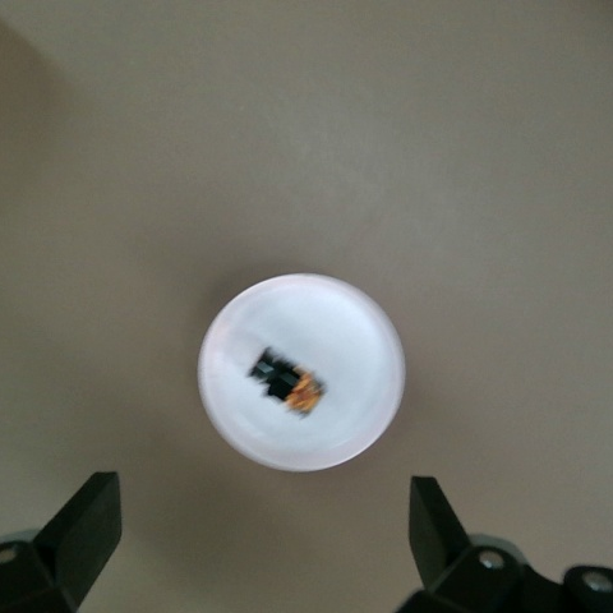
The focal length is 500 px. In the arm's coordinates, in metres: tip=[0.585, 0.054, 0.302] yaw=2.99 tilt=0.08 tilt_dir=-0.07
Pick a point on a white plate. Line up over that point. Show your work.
White plate: pixel (314, 319)
Spot straight below the gripper: (312, 333)
Offset right in the image ~ 0.002 m
Offset up in the image ~ 0.013 m
Image right, in the arm's axes = (cos(yaw), sin(yaw)) = (cos(2.99), sin(2.99)) = (-0.989, 0.151)
Image up, in the arm's axes = (-sin(yaw), cos(yaw)) = (-0.151, -0.989)
Move = offset right * image right + offset up * image up = 0.002 * (-0.989, 0.151) + 0.013 * (-0.151, -0.989) = (-0.004, -0.013) m
Target = tip + move = (0.585, 0.054) + (-0.004, -0.013) = (0.581, 0.041) m
Distance to move = sqrt((-0.004)**2 + (-0.013)**2) = 0.014 m
Already lined up (within 0.02 m)? 0.014 < 0.02, so yes
